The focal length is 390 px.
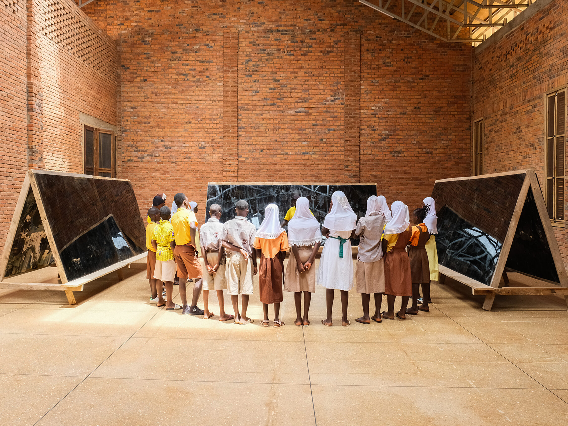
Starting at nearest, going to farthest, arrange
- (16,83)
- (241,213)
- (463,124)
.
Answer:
1. (241,213)
2. (16,83)
3. (463,124)

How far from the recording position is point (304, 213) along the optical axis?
15.7 feet

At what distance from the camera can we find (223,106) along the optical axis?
12.5 meters

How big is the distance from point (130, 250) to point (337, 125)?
7502 mm

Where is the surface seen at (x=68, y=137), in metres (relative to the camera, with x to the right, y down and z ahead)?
(-5.64, -1.98, 9.99)

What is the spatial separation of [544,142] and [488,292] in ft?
18.2

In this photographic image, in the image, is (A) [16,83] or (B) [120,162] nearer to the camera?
(A) [16,83]

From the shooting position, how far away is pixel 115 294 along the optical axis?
6.50 metres

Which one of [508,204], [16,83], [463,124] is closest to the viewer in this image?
[508,204]

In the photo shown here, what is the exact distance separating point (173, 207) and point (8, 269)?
114 inches

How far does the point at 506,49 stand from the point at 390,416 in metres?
11.1

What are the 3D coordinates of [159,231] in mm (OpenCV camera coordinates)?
(-1799, 263, 5577)

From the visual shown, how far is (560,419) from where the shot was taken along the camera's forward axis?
9.40ft

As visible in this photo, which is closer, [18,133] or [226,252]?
[226,252]

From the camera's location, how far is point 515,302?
6169mm

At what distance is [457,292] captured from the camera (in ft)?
22.7

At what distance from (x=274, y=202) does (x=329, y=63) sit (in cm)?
497

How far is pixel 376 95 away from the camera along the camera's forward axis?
12.5 metres

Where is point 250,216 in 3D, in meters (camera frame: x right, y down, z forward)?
(-0.92, 0.09, 10.51)

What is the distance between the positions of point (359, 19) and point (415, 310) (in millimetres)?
10192

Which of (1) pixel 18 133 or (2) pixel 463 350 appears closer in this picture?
(2) pixel 463 350

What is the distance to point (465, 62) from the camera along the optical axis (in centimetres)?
1249

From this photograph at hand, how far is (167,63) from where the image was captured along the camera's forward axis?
1253 cm
